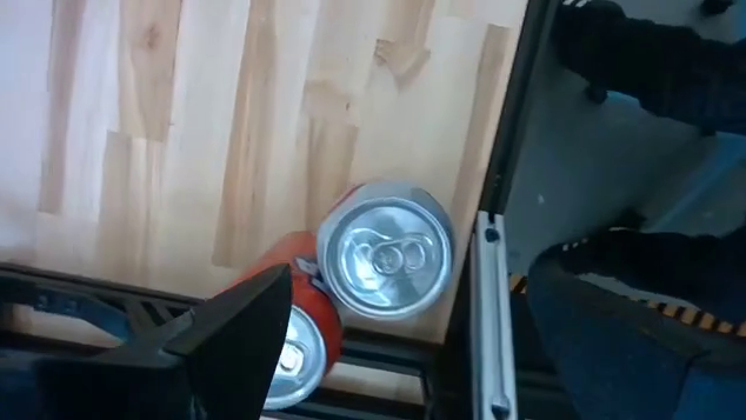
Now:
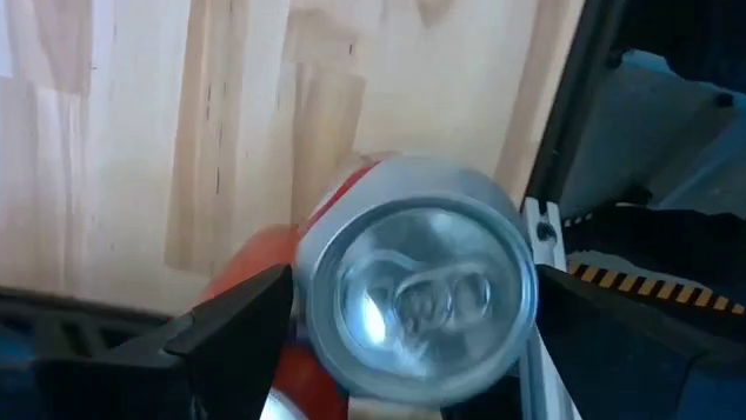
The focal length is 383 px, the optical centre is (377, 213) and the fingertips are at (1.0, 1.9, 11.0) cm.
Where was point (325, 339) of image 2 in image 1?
[332, 280]
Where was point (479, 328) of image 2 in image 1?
[420, 276]
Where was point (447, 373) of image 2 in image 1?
[403, 303]
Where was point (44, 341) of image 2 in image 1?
[132, 313]
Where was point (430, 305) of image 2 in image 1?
[391, 261]
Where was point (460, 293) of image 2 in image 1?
[408, 254]
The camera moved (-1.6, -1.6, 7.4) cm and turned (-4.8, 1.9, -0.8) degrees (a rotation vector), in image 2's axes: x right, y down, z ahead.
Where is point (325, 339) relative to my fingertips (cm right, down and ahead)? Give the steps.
Same point in image 1: (332, 280)
Lens distortion: small
Corrected for the turn = (332, 280) rotated by (4.8, -1.9, 0.8) degrees = (319, 247)
Shift in y = 247 - 339 = -92 px
Pixels from centre = 247 - 213 = 34 px
Depth = (focal length * move down - pixels from centre * move ahead) / shift = (383 * (-1.6) - 34 * 7.4) / (-92) = (-612.8 - 251.6) / (-92) = -864.4 / (-92) = 9.4 cm
Right of the camera = (x - centre x) * depth / focal length = (325 - 377) * 9.4 / 383 = -1.3 cm
Down from the camera = (y - centre y) * depth / focal length = (339 - 213) * 9.4 / 383 = 3.1 cm
From the fingertips = (right, down, depth) - fingertips = (-1.3, 3.1, 9.4) - (1.0, 1.9, 11.0) = (-2.3, 1.2, -1.6) cm
Would the fingertips close on that exact spot? maybe
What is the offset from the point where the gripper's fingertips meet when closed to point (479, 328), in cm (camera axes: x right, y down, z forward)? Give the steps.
Same point in image 1: (420, 276)
Lens distortion: small
Corrected for the turn = (420, 276) rotated by (4.8, -1.9, 0.8) degrees = (406, 244)
Shift in y = 244 - 328 = -84 px
Pixels from centre = 244 - 213 = 31 px
Depth = (focal length * move down - pixels from centre * move ahead) / shift = (383 * (-1.6) - 31 * 7.4) / (-84) = (-612.8 - 229.4) / (-84) = -842.2 / (-84) = 10.0 cm
Right of the camera = (x - centre x) * depth / focal length = (479 - 377) * 10.0 / 383 = 2.7 cm
Down from the camera = (y - centre y) * depth / focal length = (328 - 213) * 10.0 / 383 = 3.0 cm
From the fingertips = (right, down, depth) - fingertips = (2.7, 3.0, 10.0) - (1.0, 1.9, 11.0) = (1.7, 1.1, -1.0) cm
Would the fingertips close on that exact spot? yes
